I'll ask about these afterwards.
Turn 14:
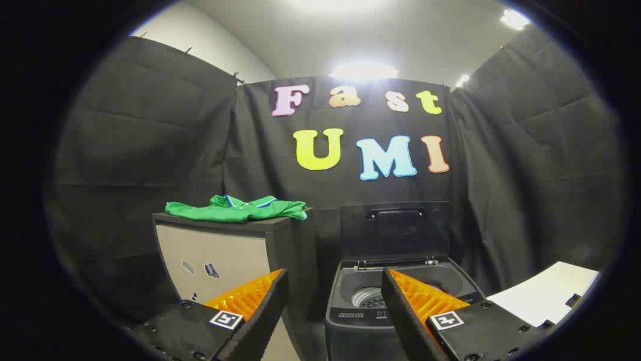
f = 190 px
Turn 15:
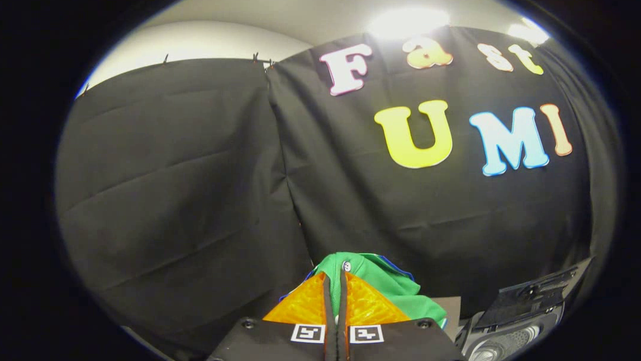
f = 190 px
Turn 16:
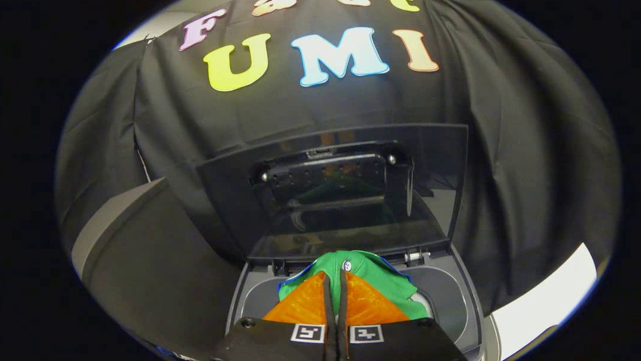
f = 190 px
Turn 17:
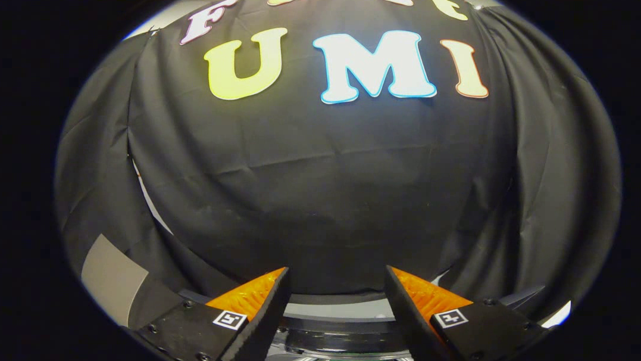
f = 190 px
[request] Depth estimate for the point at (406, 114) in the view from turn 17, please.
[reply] approximately 537 mm
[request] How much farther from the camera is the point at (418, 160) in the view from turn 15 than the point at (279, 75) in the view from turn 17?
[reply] 195 mm
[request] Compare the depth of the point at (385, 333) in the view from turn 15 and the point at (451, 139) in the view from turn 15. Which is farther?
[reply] the point at (451, 139) in the view from turn 15
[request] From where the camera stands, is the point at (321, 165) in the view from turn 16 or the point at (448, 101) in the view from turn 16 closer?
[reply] the point at (321, 165) in the view from turn 16
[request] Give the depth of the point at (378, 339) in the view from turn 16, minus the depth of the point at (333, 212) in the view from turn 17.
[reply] -624 mm
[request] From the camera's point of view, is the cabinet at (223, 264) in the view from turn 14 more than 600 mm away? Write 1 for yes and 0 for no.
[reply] 0
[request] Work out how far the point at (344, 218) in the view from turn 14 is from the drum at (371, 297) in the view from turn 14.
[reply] approximately 311 mm
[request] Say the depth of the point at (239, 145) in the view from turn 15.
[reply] approximately 787 mm
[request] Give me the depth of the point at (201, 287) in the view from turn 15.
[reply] approximately 550 mm
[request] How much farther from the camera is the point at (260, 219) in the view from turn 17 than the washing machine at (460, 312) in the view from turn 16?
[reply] 565 mm
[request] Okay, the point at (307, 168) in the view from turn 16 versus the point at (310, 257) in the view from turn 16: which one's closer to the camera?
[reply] the point at (307, 168) in the view from turn 16
